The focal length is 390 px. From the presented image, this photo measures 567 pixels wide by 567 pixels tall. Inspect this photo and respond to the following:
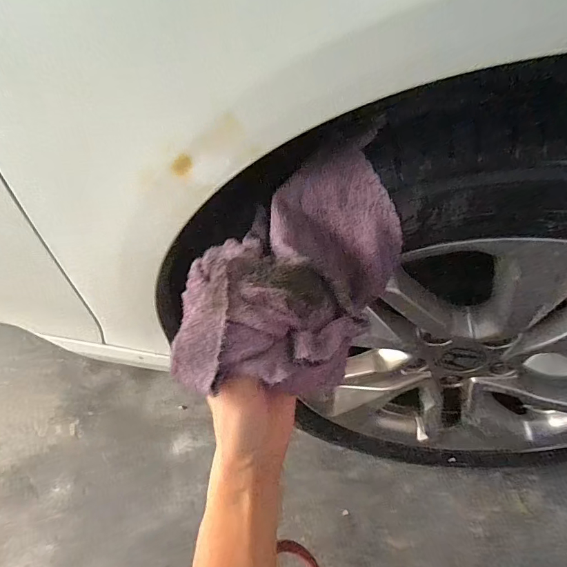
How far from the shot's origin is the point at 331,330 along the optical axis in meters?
0.291

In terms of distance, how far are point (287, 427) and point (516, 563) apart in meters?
0.581

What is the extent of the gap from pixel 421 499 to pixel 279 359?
22.24 inches

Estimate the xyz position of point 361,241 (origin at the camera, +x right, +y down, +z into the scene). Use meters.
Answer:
(0.063, -0.034, 0.318)

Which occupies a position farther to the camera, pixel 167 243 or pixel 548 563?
pixel 548 563

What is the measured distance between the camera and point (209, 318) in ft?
0.844

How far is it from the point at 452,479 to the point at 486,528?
0.081 meters

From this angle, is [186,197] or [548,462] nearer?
[186,197]

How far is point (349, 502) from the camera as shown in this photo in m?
0.673

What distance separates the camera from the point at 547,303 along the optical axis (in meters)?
0.383

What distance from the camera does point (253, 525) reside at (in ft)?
0.924

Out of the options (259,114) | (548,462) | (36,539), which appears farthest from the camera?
(548,462)

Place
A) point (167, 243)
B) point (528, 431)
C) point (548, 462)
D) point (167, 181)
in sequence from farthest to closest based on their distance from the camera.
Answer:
point (548, 462), point (528, 431), point (167, 243), point (167, 181)

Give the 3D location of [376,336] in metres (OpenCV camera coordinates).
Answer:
(0.109, 0.063, 0.462)

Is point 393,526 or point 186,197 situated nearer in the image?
point 186,197

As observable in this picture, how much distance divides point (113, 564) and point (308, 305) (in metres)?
0.621

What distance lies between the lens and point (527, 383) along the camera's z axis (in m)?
0.502

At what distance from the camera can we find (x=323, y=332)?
289 millimetres

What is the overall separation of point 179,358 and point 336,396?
1.311 ft

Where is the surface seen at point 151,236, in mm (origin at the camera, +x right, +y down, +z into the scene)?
(-118, -43, 348)

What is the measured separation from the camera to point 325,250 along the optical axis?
1.097ft

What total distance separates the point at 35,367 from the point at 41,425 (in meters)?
0.141

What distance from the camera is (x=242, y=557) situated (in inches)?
10.76
